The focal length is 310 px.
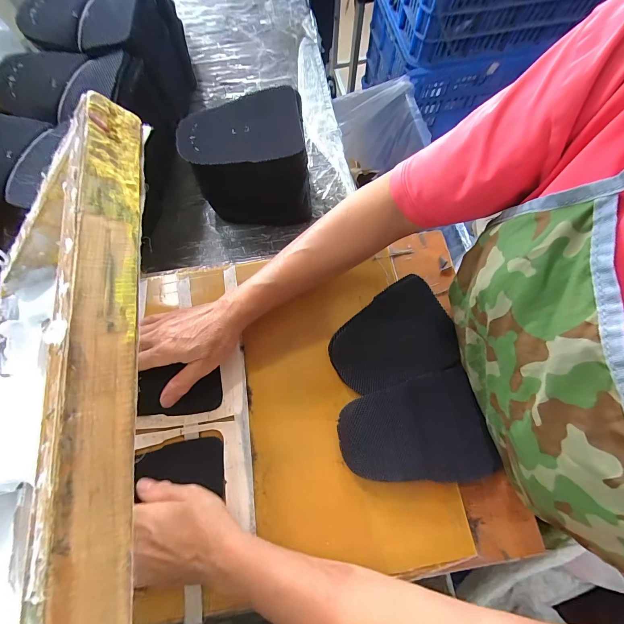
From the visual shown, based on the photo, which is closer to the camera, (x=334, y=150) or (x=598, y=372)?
(x=598, y=372)

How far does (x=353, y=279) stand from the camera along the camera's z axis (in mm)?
391

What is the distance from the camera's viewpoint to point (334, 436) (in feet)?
1.09

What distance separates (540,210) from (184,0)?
30.82 inches

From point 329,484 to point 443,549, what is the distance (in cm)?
12.3

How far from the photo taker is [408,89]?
0.76m

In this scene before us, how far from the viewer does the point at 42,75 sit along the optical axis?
13.93 inches

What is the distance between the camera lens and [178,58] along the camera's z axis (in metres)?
0.48

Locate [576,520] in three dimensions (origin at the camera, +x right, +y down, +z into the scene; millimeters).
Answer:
(148, 116, 173)

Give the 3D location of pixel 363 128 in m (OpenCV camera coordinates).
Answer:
(0.141, -0.498, 0.841)

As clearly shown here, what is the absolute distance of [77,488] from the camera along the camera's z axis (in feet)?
0.41

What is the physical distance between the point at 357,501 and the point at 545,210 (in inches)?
11.76

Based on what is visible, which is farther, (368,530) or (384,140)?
(384,140)

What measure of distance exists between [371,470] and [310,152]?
1.504 feet

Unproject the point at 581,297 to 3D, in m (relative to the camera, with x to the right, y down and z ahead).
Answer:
(0.149, -0.008, 0.171)

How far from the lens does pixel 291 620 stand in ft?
0.76

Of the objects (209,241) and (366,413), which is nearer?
(366,413)

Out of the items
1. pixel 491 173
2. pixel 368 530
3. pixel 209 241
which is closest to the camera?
pixel 491 173

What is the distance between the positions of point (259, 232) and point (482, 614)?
0.46m

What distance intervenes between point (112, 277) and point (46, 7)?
45.5cm

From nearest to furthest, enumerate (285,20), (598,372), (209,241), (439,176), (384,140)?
(598,372), (439,176), (209,241), (285,20), (384,140)

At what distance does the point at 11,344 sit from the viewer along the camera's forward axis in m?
0.30

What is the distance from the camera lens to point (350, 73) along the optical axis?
4.392ft
